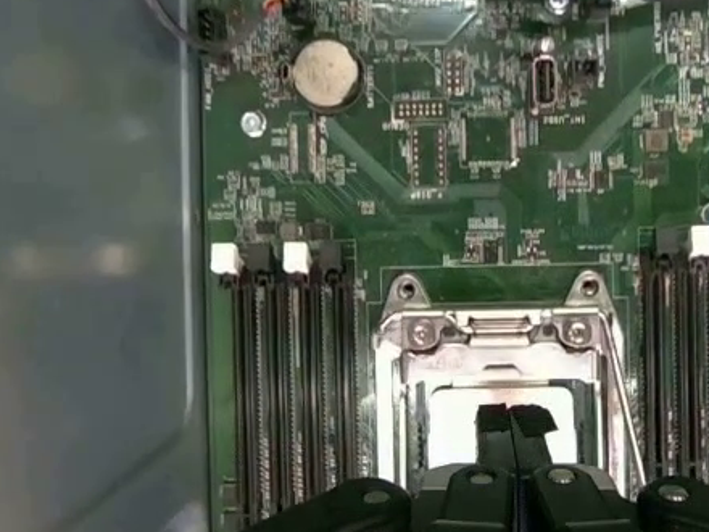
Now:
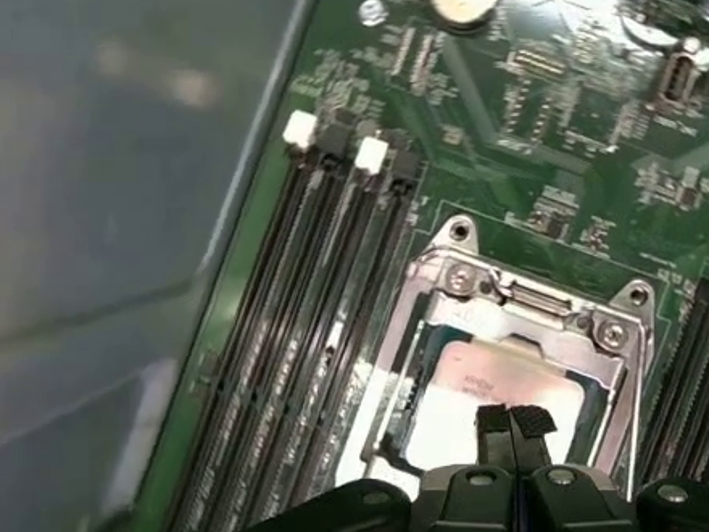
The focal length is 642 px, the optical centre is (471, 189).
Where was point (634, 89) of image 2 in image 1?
[514, 102]
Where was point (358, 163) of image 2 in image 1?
[287, 269]
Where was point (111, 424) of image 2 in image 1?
out of view
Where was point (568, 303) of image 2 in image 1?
[526, 319]
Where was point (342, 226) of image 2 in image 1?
[300, 326]
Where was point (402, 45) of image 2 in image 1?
[291, 143]
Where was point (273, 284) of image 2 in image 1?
[259, 401]
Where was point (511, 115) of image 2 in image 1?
[413, 167]
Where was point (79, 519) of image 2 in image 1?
out of view
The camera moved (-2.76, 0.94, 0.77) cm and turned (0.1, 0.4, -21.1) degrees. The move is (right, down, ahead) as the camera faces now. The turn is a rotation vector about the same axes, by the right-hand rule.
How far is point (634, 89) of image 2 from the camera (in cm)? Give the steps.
Match in image 1: (514, 102)
Lens distortion: small
With the camera's turn undone = (514, 102) rotated by (-0.1, -0.4, 21.1) degrees = (538, 124)
Shift in x = 538 - 634 = -96 px
Pixels from centre = 538 - 471 = 67 px
Depth = (focal length × move right - pixels from centre × move ahead) / shift = (642 × (-2.76) - 67 × 0.77) / (-96) = (-1771.92 - 51.59) / (-96) = -1823.51 / (-96) = 19.0 cm
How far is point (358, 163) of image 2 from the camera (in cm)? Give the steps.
Match in image 1: (287, 269)
Lens distortion: small
With the camera's turn undone = (287, 269) rotated by (-0.1, -0.4, 21.1) degrees = (265, 198)
Shift in x = 265 - 358 = -93 px
Pixels from centre = 265 - 471 = -206 px
Depth = (focal length × move right - pixels from centre × move ahead) / shift = (642 × (-2.76) - (-206) × 0.77) / (-93) = (-1771.92 - (-158.62)) / (-93) = -1613.3 / (-93) = 17.3 cm
